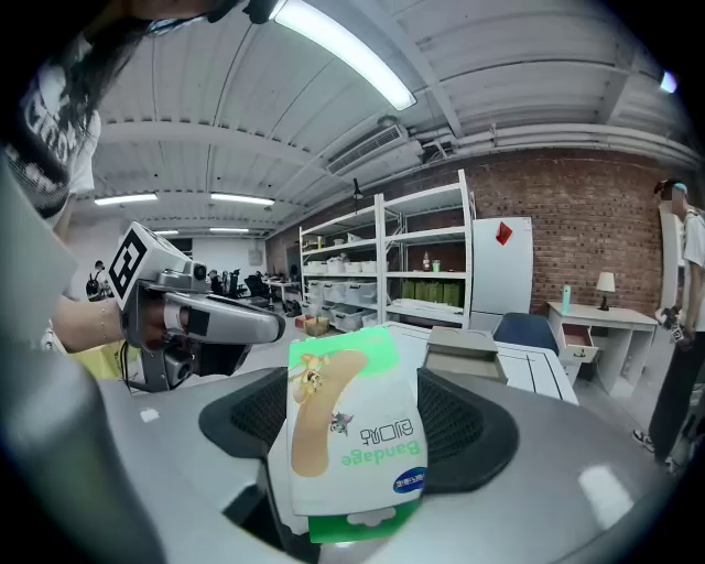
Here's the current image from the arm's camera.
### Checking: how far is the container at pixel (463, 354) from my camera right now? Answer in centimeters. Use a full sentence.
The camera depth at the container at pixel (463, 354) is 48 centimetres.

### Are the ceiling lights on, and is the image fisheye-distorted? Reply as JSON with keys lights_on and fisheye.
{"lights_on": true, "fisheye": true}

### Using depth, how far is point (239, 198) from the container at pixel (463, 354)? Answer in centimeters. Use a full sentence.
As the crow flies, point (239, 198) to the container at pixel (463, 354) is 373 centimetres.

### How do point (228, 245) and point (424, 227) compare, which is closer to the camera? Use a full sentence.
Comparing point (228, 245) with point (424, 227), the nearer to the camera is point (424, 227).

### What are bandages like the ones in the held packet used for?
Covering small cuts

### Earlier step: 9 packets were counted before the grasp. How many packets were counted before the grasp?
9 packets were counted before the grasp.

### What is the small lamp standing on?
The small lamp is on the white desk by the brick wall.

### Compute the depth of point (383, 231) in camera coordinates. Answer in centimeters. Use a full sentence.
In this image, the depth of point (383, 231) is roughly 194 centimetres.

